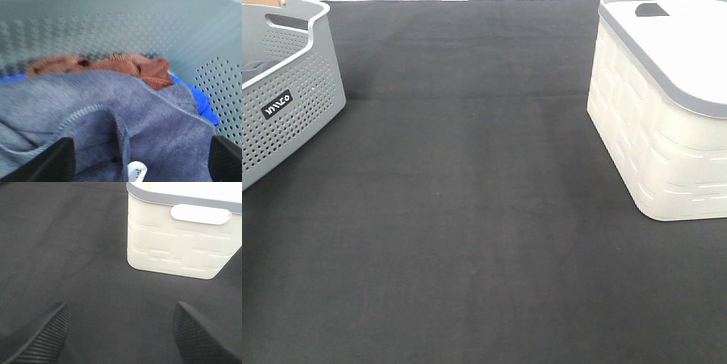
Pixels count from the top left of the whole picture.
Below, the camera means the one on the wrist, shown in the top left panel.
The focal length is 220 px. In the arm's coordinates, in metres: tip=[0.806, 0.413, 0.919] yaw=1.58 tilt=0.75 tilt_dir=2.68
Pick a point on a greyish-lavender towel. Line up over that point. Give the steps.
Greyish-lavender towel: at (111, 131)
Where the gripper would land: (94, 155)
Offset right in the picture ~ 0.014 m
Offset up in the picture ~ 0.024 m
Picture right, in the arm's axes = (cos(yaw), sin(yaw)) = (cos(1.58), sin(1.58)) = (-0.009, 1.000)
Picture up, in the arm's axes = (-sin(yaw), cos(yaw)) = (-1.000, -0.009)
Move = offset right * picture right + offset up * picture up = 0.014 * (-0.009, 1.000) + 0.024 * (-1.000, -0.009) = (-0.024, 0.014) m
Target = tip + move = (0.806, 0.413) + (-0.024, 0.014) = (0.782, 0.427) m
Length of the move = sqrt((-0.024)**2 + 0.014**2) = 0.028 m
Already lined up (within 0.02 m)? 0.028 >= 0.02, so no
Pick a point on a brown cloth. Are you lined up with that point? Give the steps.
Brown cloth: at (130, 65)
Where the gripper would land: (94, 155)
Offset right in the picture ~ 0.035 m
Offset up in the picture ~ 0.104 m
Picture right, in the arm's axes = (cos(yaw), sin(yaw)) = (cos(1.58), sin(1.58)) = (-0.009, 1.000)
Picture up, in the arm's axes = (-sin(yaw), cos(yaw)) = (-1.000, -0.009)
Move = offset right * picture right + offset up * picture up = 0.035 * (-0.009, 1.000) + 0.104 * (-1.000, -0.009) = (-0.104, 0.034) m
Target = tip + move = (0.806, 0.413) + (-0.104, 0.034) = (0.702, 0.447) m
Length of the move = sqrt((-0.104)**2 + 0.034**2) = 0.109 m
Lined up (within 0.02 m)? 0.109 >= 0.02, so no
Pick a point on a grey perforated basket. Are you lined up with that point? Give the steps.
Grey perforated basket: at (231, 109)
Where the gripper would land: (94, 155)
Offset right in the picture ~ 0.177 m
Offset up in the picture ~ 0.062 m
Picture right, in the arm's axes = (cos(yaw), sin(yaw)) = (cos(1.58), sin(1.58)) = (-0.009, 1.000)
Picture up, in the arm's axes = (-sin(yaw), cos(yaw)) = (-1.000, -0.009)
Move = offset right * picture right + offset up * picture up = 0.177 * (-0.009, 1.000) + 0.062 * (-1.000, -0.009) = (-0.064, 0.176) m
Target = tip + move = (0.806, 0.413) + (-0.064, 0.176) = (0.742, 0.589) m
Length of the move = sqrt((-0.064)**2 + 0.176**2) = 0.187 m
Lined up (within 0.02 m)? 0.187 >= 0.02, so no
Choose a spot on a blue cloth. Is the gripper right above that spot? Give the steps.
Blue cloth: at (203, 104)
Where the gripper would land: (94, 155)
Offset right in the picture ~ 0.158 m
Offset up in the picture ~ 0.074 m
Picture right, in the arm's axes = (cos(yaw), sin(yaw)) = (cos(1.58), sin(1.58)) = (-0.009, 1.000)
Picture up, in the arm's axes = (-sin(yaw), cos(yaw)) = (-1.000, -0.009)
Move = offset right * picture right + offset up * picture up = 0.158 * (-0.009, 1.000) + 0.074 * (-1.000, -0.009) = (-0.075, 0.157) m
Target = tip + move = (0.806, 0.413) + (-0.075, 0.157) = (0.731, 0.570) m
Length of the move = sqrt((-0.075)**2 + 0.157**2) = 0.174 m
Lined up (within 0.02 m)? 0.174 >= 0.02, so no
